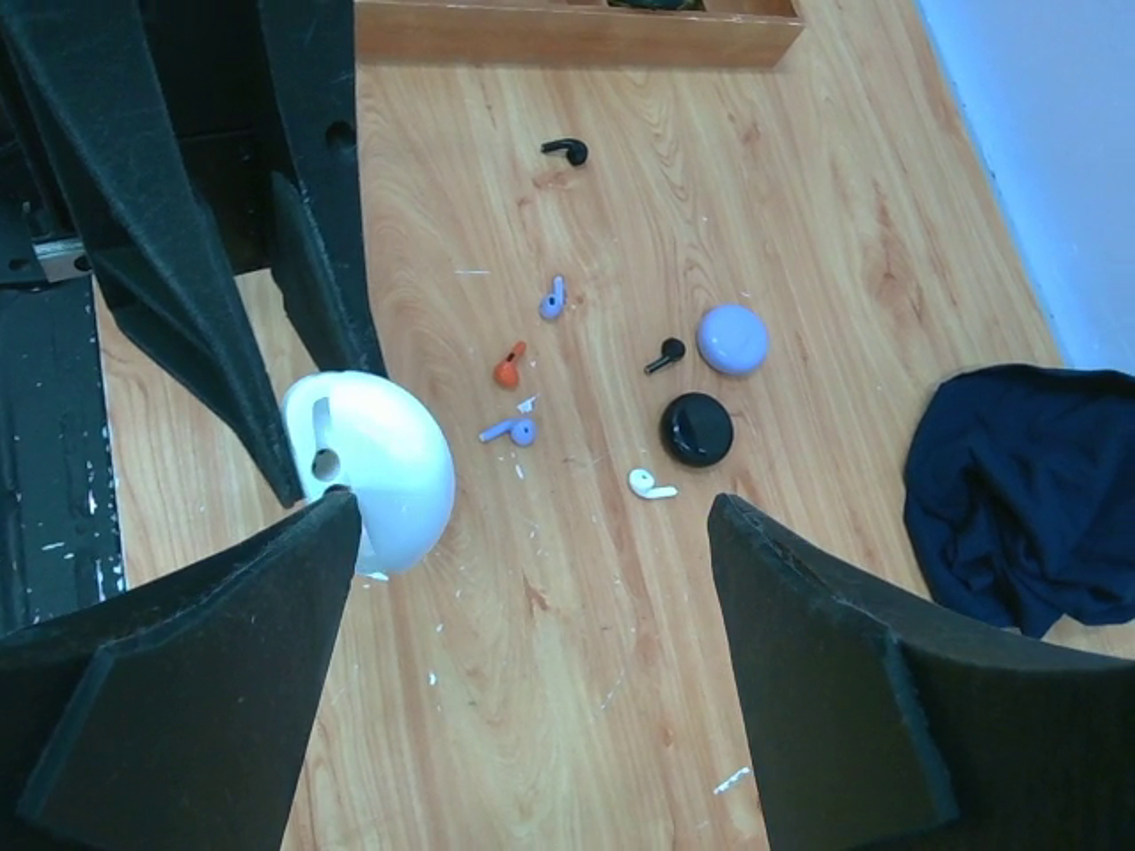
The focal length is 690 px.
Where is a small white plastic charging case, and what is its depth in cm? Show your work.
Location: (360, 433)
Edge pixels: (347, 372), (406, 570)
Size in pixels = sqrt((406 - 347)^2 + (570 - 372)^2) = 207 px
Actual size ≈ 4.8 cm
Depth = focal length * actual size / size in pixels = 690 * 4.8 / 207 = 16.0 cm
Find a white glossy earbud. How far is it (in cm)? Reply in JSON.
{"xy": [641, 479], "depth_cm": 43.2}
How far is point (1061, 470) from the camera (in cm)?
45.4
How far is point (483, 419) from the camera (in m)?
0.42
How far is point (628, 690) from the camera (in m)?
0.40
